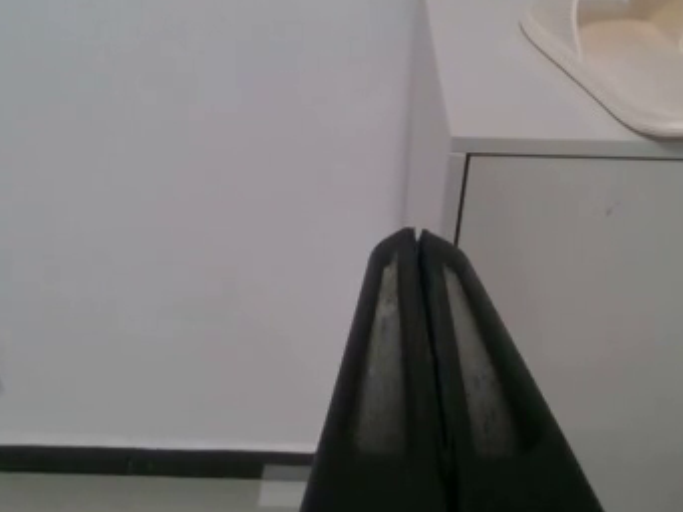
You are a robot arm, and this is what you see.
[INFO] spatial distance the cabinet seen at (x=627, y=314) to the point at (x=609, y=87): 12.3 cm
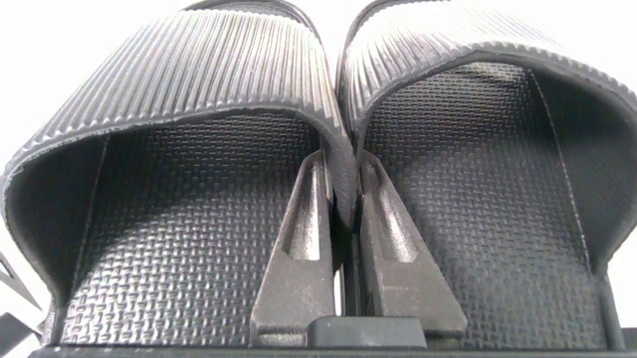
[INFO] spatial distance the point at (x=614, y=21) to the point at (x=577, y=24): 3.4 cm
